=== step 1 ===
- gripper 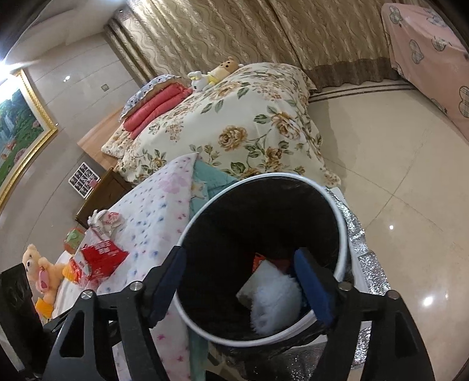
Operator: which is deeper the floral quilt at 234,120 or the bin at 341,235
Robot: The floral quilt.
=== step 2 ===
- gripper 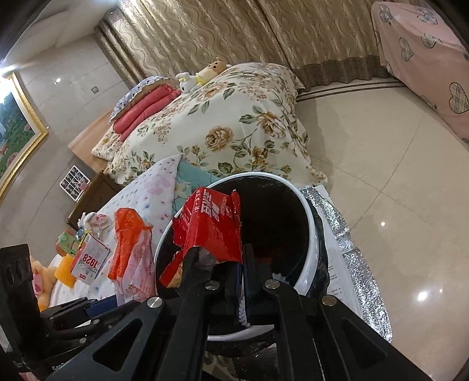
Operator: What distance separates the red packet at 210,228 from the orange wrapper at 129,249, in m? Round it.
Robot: 0.10m.
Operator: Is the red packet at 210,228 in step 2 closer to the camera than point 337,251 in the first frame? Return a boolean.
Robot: True
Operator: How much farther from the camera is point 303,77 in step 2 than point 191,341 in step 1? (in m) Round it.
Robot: 1.29m.
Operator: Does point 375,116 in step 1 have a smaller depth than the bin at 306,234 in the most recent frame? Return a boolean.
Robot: False
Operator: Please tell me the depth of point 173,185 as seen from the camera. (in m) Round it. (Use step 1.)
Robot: 0.34m.
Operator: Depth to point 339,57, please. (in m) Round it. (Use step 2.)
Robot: 1.18m.
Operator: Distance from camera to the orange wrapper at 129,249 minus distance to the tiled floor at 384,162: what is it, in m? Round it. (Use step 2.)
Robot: -0.49m.
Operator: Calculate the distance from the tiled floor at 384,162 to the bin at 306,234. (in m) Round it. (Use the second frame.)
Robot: 0.82m.
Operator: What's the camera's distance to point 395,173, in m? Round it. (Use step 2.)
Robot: 0.57m.
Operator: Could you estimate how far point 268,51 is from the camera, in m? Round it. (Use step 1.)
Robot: 1.36m.
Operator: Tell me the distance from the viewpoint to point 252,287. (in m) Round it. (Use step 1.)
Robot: 0.25m.
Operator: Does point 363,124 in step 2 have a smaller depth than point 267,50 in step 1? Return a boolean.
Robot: True
